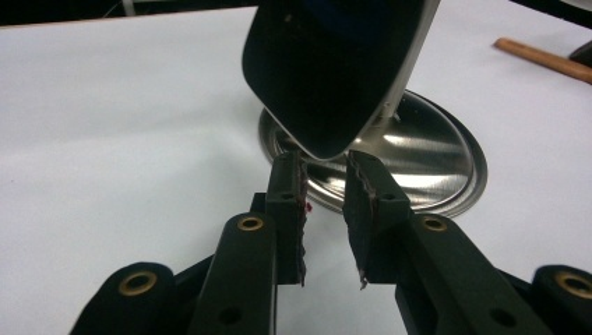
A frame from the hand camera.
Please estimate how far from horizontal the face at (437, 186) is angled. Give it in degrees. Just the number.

9

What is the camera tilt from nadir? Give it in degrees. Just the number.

45

